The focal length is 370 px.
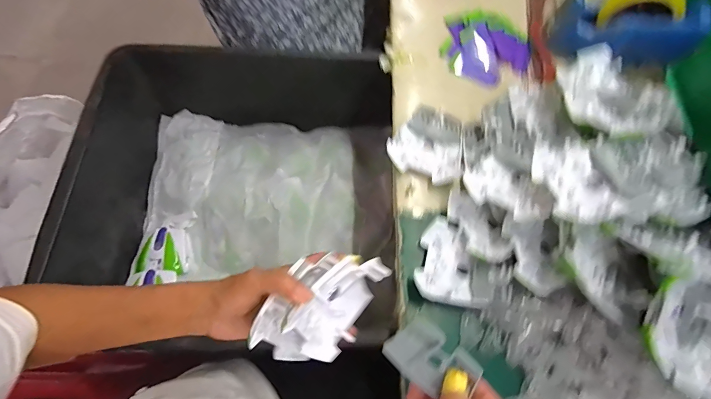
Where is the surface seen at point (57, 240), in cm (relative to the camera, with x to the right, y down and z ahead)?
(-40.2, 5.6, 50.4)

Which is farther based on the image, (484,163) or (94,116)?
(94,116)

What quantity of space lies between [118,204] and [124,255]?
0.296 ft

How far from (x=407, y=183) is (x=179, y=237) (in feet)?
1.450

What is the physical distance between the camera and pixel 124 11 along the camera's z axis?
156.9 centimetres

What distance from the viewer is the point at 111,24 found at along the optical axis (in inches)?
61.68

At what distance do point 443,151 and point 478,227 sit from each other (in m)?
0.119

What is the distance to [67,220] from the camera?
0.524 metres

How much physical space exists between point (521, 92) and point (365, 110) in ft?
1.055

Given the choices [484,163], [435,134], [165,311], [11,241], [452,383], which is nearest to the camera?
[452,383]

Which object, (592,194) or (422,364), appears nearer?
(422,364)

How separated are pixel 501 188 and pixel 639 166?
13.6cm

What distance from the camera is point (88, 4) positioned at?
5.044ft

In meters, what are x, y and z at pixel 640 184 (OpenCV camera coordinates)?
(0.290, -0.015, 0.373)

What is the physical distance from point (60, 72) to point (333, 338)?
1770 millimetres

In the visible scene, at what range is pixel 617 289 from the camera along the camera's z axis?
1.312ft

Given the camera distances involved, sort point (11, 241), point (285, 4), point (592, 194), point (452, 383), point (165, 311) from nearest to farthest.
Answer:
point (452, 383) → point (165, 311) → point (592, 194) → point (11, 241) → point (285, 4)

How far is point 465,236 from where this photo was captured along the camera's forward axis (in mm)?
446

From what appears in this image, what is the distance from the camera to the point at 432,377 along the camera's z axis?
301mm

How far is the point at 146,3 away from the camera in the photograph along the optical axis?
1595 millimetres

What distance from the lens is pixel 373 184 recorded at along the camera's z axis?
2.581 ft

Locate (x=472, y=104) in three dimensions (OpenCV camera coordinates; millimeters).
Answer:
(178, -144, 560)

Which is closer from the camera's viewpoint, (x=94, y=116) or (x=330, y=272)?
(x=330, y=272)
